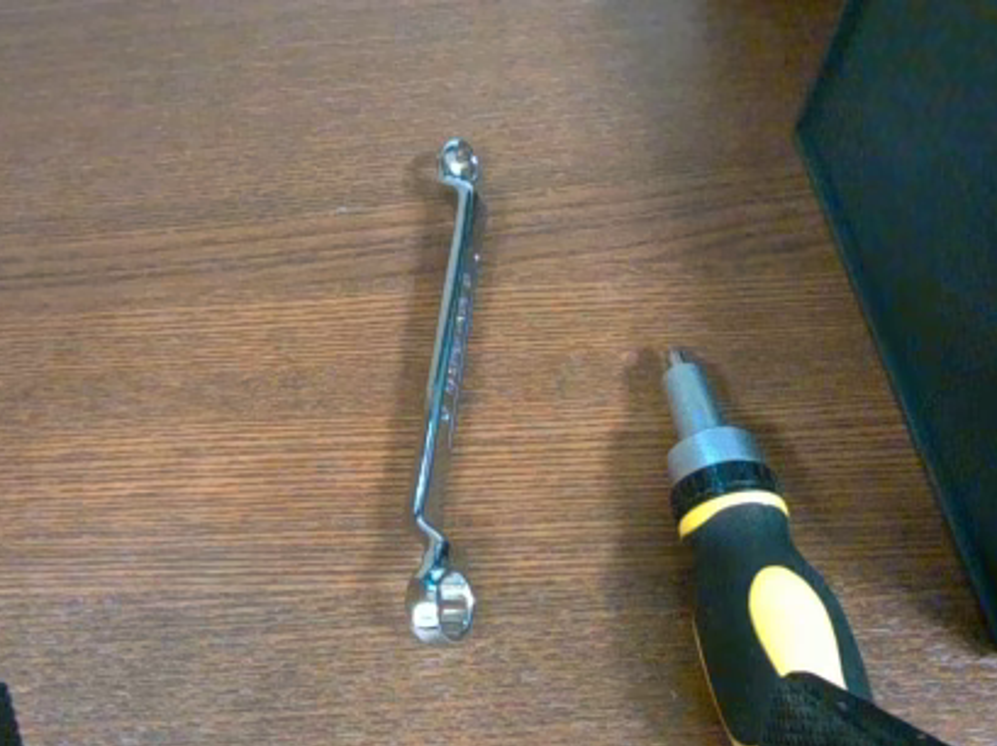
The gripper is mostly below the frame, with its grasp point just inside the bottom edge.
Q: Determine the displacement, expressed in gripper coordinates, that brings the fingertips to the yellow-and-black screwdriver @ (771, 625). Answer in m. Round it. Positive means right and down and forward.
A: [0.08, 0.03, 0.06]
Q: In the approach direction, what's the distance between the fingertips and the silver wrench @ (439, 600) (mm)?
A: 86
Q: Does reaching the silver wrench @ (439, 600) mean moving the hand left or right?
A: right
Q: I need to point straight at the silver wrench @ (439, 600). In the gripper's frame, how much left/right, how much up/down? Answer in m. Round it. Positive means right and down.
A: [0.01, 0.05]
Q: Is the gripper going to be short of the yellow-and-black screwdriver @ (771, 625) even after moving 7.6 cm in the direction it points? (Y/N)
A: N
